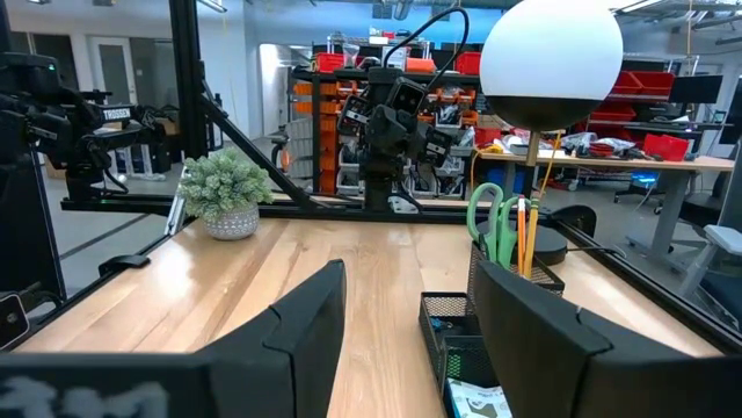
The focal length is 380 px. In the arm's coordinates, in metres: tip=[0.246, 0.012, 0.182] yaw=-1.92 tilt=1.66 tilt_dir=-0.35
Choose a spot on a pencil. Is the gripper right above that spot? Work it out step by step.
Pencil: pixel (529, 243)
Spot straight below the gripper: below the picture
Error right in the picture: about 0.149 m
Error up in the picture: about 0.252 m
Picture right, in the arm's axes = (cos(yaw), sin(yaw)) = (cos(-1.92), sin(-1.92)) = (-0.342, -0.940)
Picture up, in the arm's axes = (-sin(yaw), cos(yaw)) = (0.940, -0.342)
Move = error right * picture right + error up * picture up = 0.149 * (-0.342, -0.940) + 0.252 * (0.940, -0.342) = (0.186, -0.226) m
Goal = tip + move = (0.246, 0.012) + (0.186, -0.226) = (0.432, -0.214) m
Distance to move = sqrt(0.186^2 + (-0.226)^2) = 0.293 m
Lined up (within 0.02 m)? 0.293 >= 0.02, so no
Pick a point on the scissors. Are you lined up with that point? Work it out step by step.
Scissors: pixel (499, 239)
Spot straight below the gripper: below the picture
Error right in the picture: about 0.127 m
Error up in the picture: about 0.278 m
Picture right, in the arm's axes = (cos(yaw), sin(yaw)) = (cos(-1.92), sin(-1.92)) = (-0.342, -0.940)
Picture up, in the arm's axes = (-sin(yaw), cos(yaw)) = (0.940, -0.342)
Move = error right * picture right + error up * picture up = 0.127 * (-0.342, -0.940) + 0.278 * (0.940, -0.342) = (0.218, -0.214) m
Goal = tip + move = (0.246, 0.012) + (0.218, -0.214) = (0.464, -0.202) m
Distance to move = sqrt(0.218^2 + (-0.214)^2) = 0.305 m
Lined up (within 0.02 m)? 0.305 >= 0.02, so no
